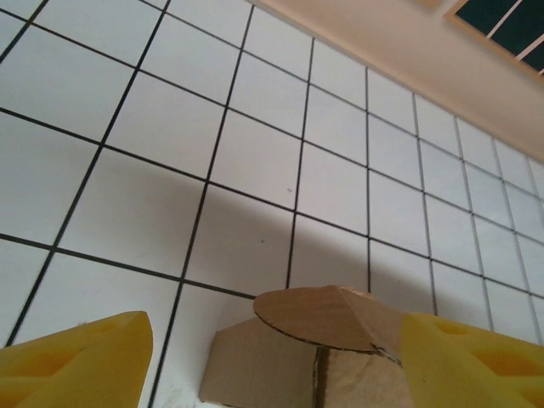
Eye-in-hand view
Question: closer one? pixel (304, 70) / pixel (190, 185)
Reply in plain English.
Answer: The nearer one is pixel (190, 185).

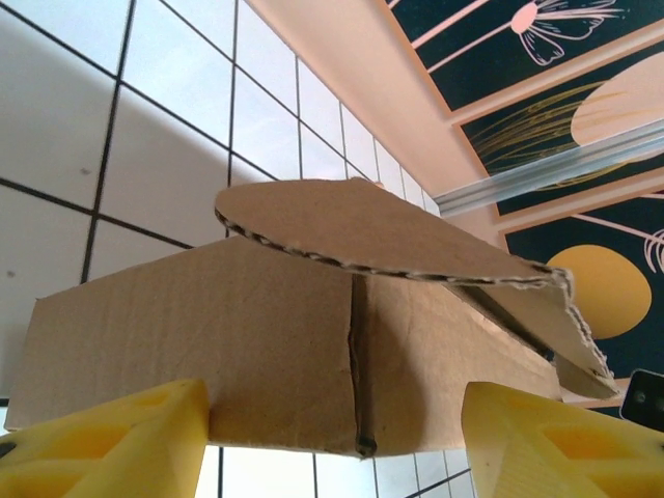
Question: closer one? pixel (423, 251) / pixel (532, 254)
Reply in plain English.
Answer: The nearer one is pixel (423, 251).

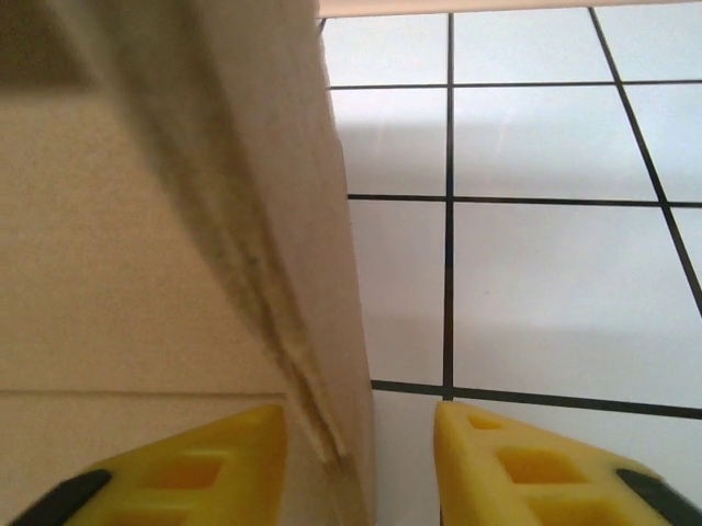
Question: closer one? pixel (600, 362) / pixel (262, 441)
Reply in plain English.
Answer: The nearer one is pixel (262, 441).

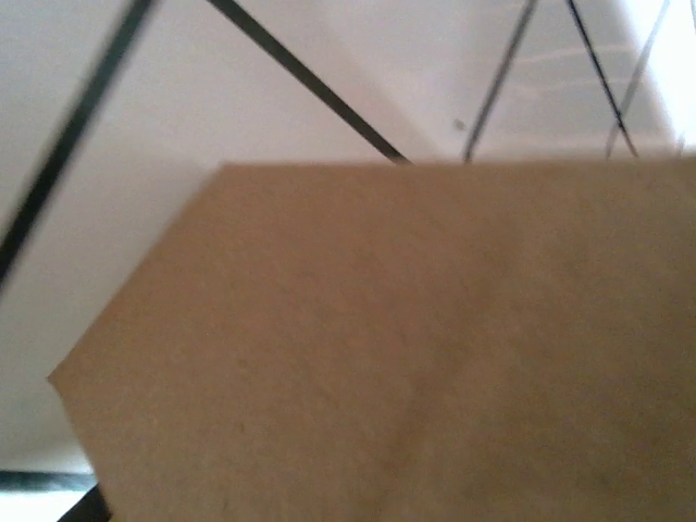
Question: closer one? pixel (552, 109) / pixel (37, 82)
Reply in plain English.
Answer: The nearer one is pixel (37, 82).

